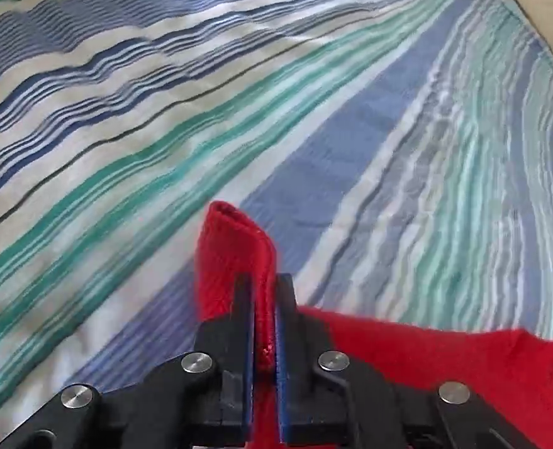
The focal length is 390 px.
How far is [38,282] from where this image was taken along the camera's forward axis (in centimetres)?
14.1

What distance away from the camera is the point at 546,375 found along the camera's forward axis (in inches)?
12.02

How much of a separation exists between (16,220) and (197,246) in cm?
8.5

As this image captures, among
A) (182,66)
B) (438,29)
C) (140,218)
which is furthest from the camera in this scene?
(438,29)

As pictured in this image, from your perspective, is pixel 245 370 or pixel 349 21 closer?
pixel 245 370

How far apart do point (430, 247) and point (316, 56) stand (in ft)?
0.679

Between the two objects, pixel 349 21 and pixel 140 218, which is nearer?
pixel 140 218

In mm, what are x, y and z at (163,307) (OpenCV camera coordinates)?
(-51, 38, 169)

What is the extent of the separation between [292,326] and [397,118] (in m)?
0.336

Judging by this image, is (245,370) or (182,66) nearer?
(245,370)

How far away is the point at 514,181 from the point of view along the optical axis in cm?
57.1

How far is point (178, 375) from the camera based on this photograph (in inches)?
2.92

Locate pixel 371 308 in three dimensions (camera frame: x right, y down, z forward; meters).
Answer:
(0.061, 0.054, 0.241)

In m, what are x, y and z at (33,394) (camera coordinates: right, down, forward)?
(-0.094, 0.070, 0.122)

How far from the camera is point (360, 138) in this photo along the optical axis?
1.059 feet

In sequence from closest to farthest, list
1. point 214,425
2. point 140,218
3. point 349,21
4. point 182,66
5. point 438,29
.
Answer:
point 214,425 < point 140,218 < point 182,66 < point 349,21 < point 438,29

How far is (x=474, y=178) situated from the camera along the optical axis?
1.438 feet

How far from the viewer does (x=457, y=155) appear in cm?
43.7

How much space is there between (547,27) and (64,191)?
1570mm

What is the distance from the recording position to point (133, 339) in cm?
15.5

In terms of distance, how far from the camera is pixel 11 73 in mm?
167

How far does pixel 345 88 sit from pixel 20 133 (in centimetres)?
28.3

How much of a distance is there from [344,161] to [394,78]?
20.3 centimetres
